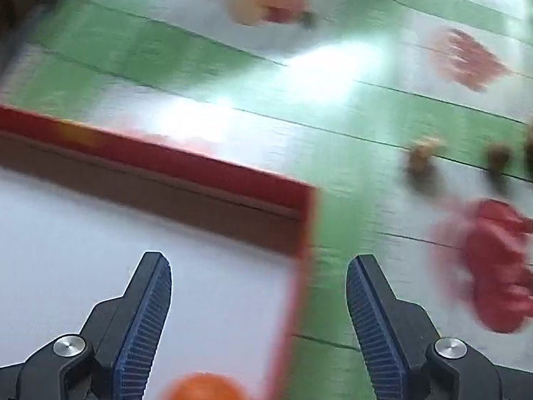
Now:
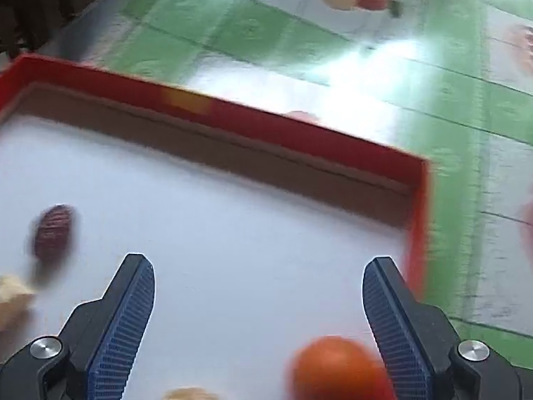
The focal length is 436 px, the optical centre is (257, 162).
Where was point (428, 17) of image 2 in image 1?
[343, 27]
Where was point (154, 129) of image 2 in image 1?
[53, 162]
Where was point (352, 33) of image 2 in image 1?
[260, 49]
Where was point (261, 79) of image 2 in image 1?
[160, 104]
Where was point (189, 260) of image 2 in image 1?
[79, 294]
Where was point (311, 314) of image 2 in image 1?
[193, 346]
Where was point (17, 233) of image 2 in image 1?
out of view
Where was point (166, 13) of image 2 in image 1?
[74, 41]
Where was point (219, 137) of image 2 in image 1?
[113, 168]
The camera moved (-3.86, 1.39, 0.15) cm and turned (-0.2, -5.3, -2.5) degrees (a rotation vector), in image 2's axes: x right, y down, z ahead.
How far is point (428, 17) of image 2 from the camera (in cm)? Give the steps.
Same point in image 1: (343, 27)
Lens distortion: too large to triangulate
Depth: about 34.5 cm
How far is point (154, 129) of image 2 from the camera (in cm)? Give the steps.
Same point in image 1: (53, 162)
Lens distortion: too large to triangulate
Depth: about 24.8 cm
